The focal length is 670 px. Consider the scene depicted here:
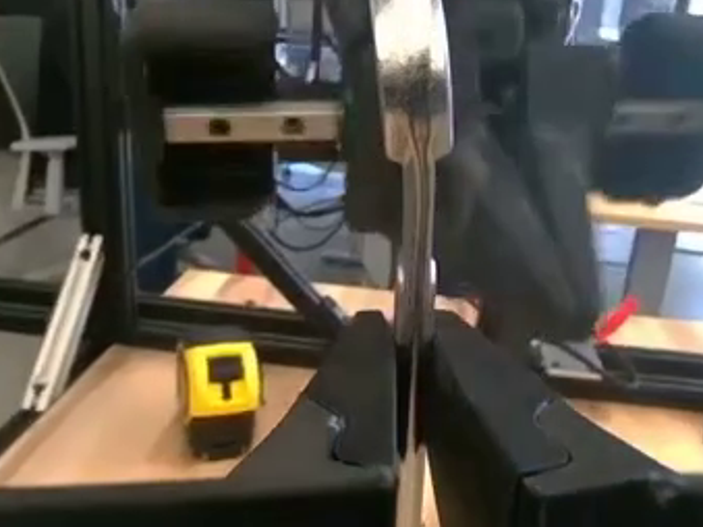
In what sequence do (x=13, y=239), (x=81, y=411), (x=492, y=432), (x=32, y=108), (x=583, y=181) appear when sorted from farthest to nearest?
(x=13, y=239), (x=32, y=108), (x=81, y=411), (x=583, y=181), (x=492, y=432)

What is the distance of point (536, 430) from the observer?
0.069 meters

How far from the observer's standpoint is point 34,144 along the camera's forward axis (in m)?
2.209

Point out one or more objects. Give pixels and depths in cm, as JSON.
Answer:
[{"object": "silver wrench", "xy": [409, 111], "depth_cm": 9.1}]

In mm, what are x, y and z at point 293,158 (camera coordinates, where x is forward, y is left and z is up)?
(198, 17, 31)

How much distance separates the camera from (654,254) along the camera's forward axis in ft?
6.052

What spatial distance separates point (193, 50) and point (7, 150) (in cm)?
448.3

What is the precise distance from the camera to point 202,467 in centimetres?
48.2

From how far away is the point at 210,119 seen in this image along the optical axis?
0.179 m

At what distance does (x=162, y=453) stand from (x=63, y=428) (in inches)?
3.28

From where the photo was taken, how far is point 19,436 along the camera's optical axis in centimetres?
50.5

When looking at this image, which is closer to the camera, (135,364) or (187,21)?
(187,21)

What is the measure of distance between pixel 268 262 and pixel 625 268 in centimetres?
163.1

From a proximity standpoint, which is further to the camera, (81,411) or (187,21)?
(81,411)

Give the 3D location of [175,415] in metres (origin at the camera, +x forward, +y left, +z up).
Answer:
(0.538, 0.138, -0.119)

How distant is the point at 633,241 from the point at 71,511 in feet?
6.578

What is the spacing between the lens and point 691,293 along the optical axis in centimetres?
246.2

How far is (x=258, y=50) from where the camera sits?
17.0 centimetres
